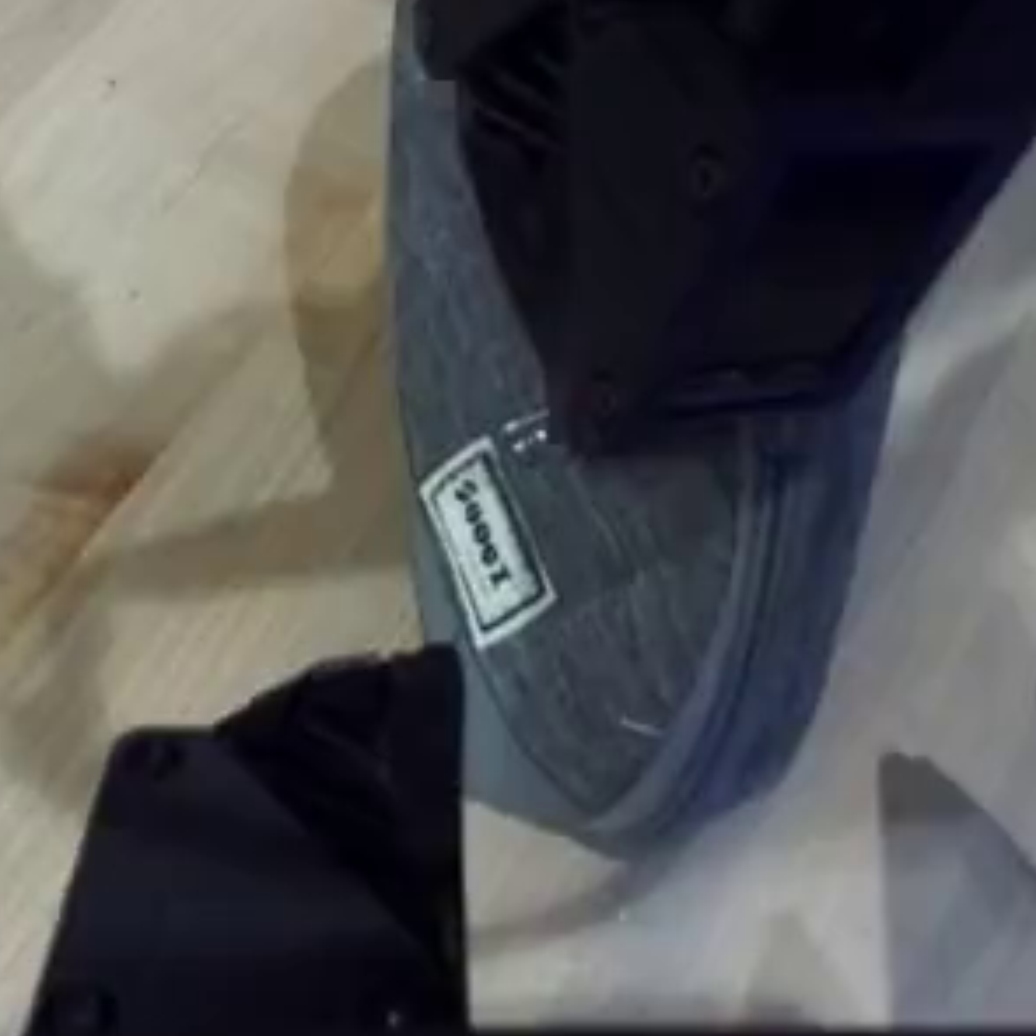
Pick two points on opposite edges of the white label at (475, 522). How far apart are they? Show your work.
True size: about 3.6 cm
Edge pixels: (451, 461), (518, 626)
Size in the image = sqrt((518 - 451)^2 + (626 - 461)^2) = 178 px
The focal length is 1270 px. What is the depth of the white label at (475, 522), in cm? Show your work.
Depth = focal length * true size / size in the image = 1270 * 3.6 / 178 = 25.7 cm
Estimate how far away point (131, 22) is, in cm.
34.0
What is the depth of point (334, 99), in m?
0.336
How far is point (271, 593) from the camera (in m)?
0.284
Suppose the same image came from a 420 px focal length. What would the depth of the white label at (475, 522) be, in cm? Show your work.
Depth = focal length * true size / size in the image = 420 * 3.6 / 178 = 8.5 cm
